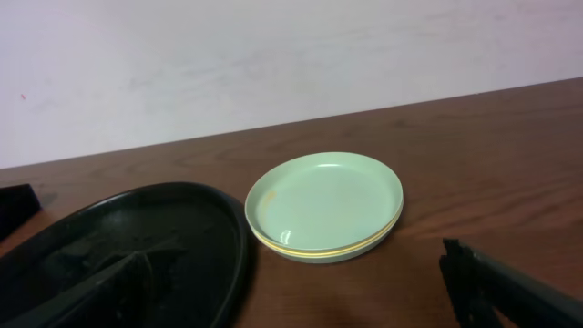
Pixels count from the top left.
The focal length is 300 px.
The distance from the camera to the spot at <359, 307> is twenty-five centimetres.
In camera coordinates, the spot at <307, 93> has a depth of sixty centimetres.
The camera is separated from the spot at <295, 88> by sixty centimetres.
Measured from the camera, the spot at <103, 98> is sixty-three centimetres away.
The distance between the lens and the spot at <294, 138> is fifty-six centimetres.
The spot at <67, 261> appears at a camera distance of thirty-eight centimetres.
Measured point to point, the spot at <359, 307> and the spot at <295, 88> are forty-four centimetres apart.
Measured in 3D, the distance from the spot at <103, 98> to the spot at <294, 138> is forty-three centimetres.
